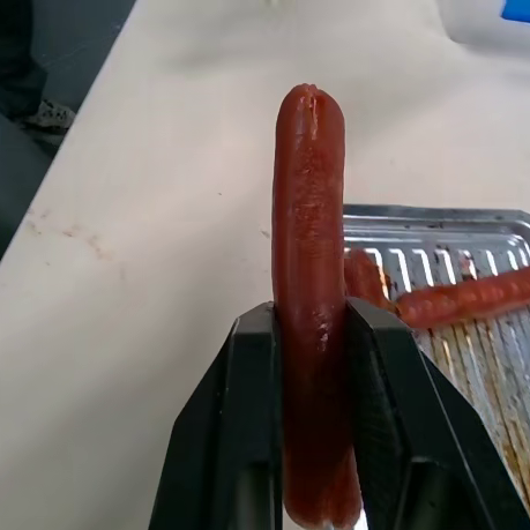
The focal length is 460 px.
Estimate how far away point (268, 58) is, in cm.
28.1
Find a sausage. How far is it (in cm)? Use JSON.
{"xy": [320, 473], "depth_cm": 8.5}
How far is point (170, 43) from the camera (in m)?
0.27
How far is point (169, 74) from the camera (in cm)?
25.4
